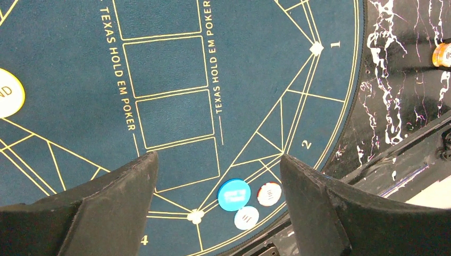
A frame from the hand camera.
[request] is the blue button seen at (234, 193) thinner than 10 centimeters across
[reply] Yes.
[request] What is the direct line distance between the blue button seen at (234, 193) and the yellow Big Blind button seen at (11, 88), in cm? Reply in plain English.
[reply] Measured in 3D, the distance from the blue button seen at (234, 193) to the yellow Big Blind button seen at (11, 88) is 28.3 centimeters.
